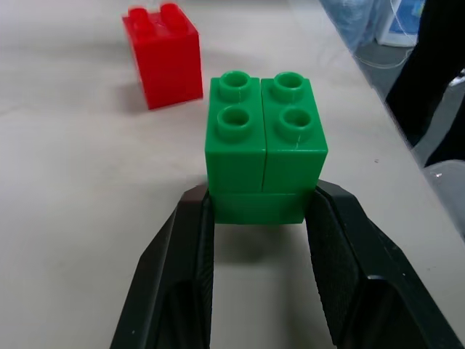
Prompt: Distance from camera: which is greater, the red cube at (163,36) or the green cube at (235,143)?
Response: red cube

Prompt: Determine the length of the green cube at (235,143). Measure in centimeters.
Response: 3.9

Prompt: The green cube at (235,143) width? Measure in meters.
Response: 0.017

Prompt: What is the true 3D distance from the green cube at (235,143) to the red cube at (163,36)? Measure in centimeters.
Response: 8.8

